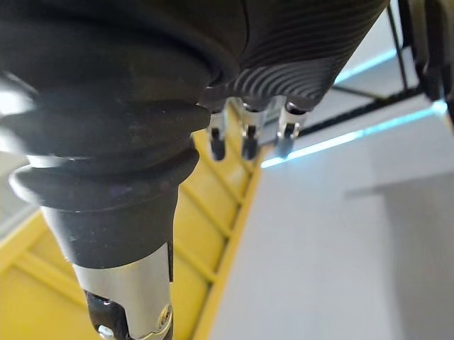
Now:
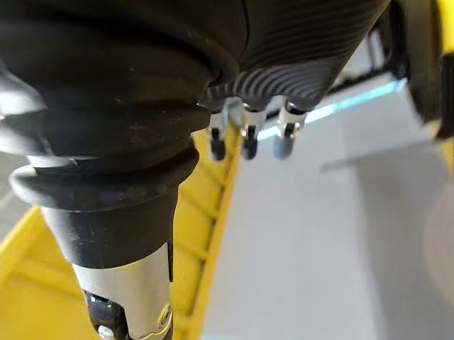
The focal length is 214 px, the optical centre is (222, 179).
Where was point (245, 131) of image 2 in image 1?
on the gripper
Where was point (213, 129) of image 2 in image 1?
on the gripper
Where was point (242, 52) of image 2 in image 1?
on the gripper
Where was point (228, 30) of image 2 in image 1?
on the gripper
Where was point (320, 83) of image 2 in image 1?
on the gripper
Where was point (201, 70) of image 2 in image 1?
on the gripper
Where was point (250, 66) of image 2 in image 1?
on the gripper
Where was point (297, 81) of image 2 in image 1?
on the gripper
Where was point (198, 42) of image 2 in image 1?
on the gripper
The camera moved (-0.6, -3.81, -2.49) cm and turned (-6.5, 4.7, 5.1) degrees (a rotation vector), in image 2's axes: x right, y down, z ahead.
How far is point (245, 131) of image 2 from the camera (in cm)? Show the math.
Match in image 1: it moves with the camera, so can't triangulate
Depth ≈ 18.7 cm
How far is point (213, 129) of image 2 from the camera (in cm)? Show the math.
Match in image 1: it moves with the camera, so can't triangulate
Depth ≈ 16.9 cm
